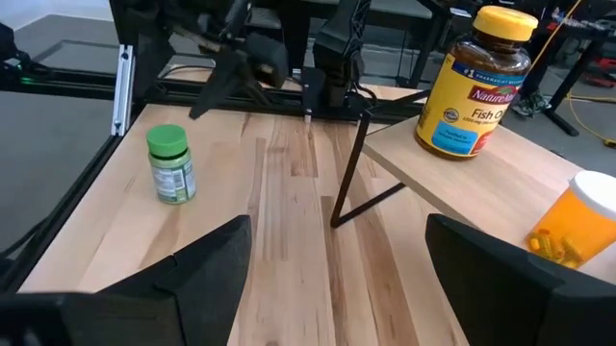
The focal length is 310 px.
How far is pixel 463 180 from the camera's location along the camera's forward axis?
0.304 meters

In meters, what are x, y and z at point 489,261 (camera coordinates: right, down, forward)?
(0.041, 0.021, 0.073)

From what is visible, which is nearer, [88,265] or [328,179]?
[88,265]

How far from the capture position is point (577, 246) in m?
0.228

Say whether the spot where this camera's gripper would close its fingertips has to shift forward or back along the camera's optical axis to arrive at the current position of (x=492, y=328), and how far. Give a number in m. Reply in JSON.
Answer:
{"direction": "back", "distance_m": 0.036}

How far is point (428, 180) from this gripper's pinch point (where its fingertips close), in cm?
21.4

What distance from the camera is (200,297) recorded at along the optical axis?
6.8 cm

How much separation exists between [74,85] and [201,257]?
69.7cm

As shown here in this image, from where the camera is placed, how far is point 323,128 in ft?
2.028

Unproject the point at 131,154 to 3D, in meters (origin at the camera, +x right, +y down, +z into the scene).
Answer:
(-0.283, -0.030, 0.482)

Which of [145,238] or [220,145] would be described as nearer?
[145,238]

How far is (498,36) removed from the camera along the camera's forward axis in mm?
257

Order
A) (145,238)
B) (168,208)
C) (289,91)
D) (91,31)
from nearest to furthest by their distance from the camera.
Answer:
(145,238)
(168,208)
(289,91)
(91,31)

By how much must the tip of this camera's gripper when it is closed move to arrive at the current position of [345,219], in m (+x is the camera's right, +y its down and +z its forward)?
(0.032, 0.046, 0.329)

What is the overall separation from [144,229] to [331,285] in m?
0.237

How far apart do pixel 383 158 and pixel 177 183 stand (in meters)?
0.257

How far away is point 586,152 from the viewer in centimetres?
241.7

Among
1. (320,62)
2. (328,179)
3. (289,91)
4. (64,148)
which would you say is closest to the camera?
(328,179)

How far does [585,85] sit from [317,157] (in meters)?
4.371

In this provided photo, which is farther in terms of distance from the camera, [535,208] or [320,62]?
[320,62]

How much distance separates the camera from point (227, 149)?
1.725 feet

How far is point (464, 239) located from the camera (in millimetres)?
83

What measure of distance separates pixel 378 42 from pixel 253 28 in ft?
8.328

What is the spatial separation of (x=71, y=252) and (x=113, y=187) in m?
0.106

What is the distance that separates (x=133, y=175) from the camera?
0.448 meters

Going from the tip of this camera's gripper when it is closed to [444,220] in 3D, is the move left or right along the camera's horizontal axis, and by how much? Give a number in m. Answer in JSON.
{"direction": "right", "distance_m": 0.030}

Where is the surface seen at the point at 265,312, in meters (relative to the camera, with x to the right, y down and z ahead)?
(-0.051, 0.145, 0.326)
